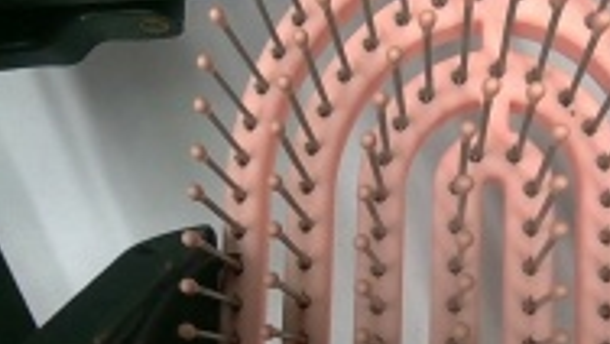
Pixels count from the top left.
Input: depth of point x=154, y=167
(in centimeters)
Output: around 17 centimeters
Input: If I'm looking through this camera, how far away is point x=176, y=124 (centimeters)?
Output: around 17 centimeters
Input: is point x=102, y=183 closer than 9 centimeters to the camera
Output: no
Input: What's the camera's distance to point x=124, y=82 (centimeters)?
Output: around 18 centimeters
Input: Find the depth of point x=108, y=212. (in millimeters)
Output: around 179 millimeters
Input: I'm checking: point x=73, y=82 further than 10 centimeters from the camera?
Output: yes
